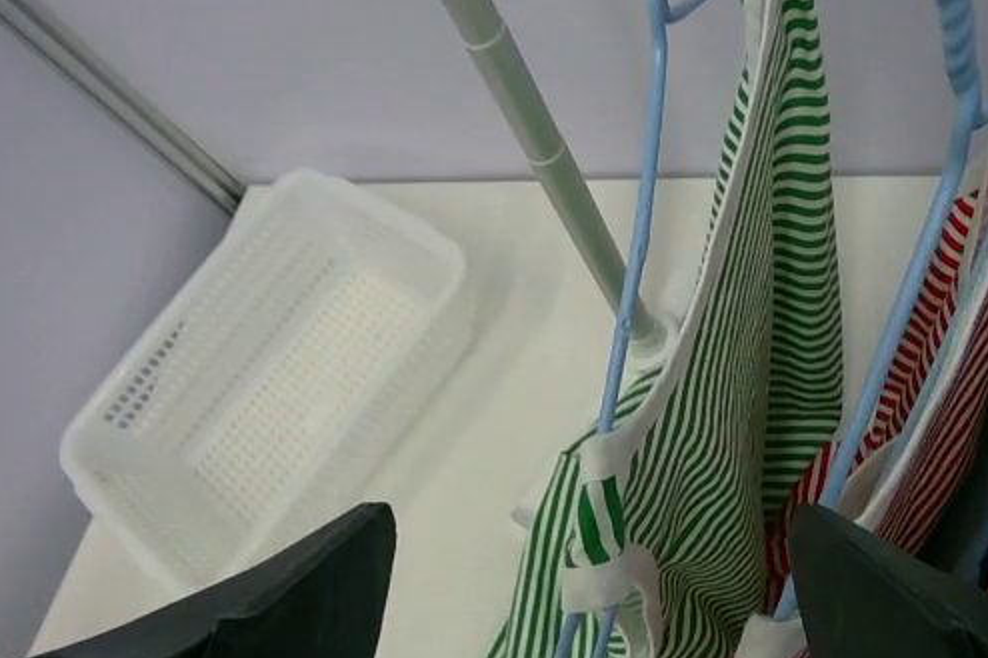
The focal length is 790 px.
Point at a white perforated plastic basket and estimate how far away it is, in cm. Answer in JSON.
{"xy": [245, 421], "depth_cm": 76.3}
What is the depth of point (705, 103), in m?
0.625
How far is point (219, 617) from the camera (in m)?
0.089
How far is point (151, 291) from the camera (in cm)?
87.0
